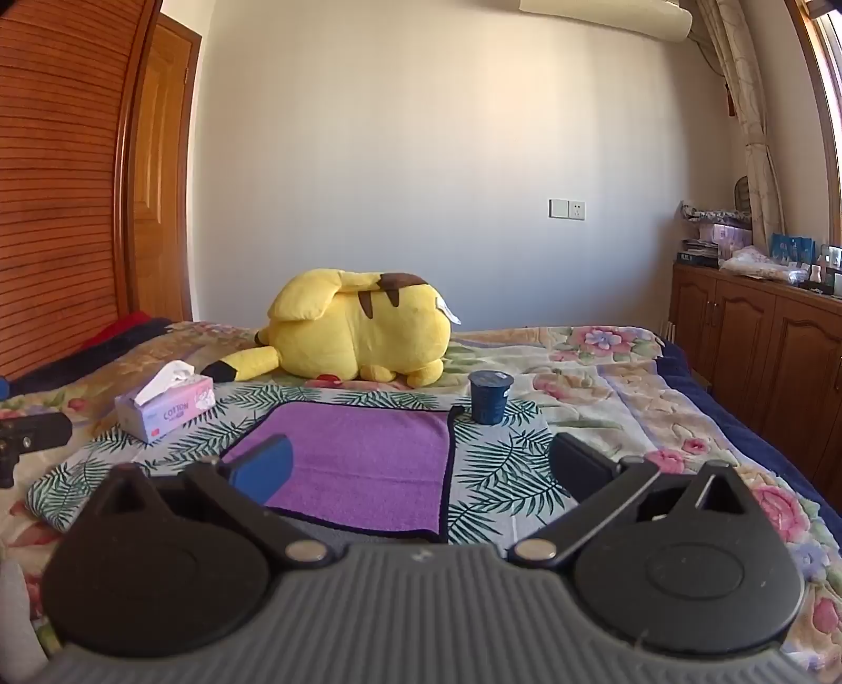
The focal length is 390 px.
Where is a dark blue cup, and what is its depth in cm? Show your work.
Location: (490, 396)
Opposite edges: (491, 370), (491, 425)
Apparent size = 425 - 370 = 55 px
Physical size ~ 8.3 cm
Depth = focal length * physical size / apparent size = 390 * 8.3 / 55 = 58.9 cm
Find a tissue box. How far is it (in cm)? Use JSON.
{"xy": [163, 408], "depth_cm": 47.5}
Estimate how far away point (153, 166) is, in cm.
142.3
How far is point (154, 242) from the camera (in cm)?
153.1
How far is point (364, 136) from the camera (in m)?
1.62
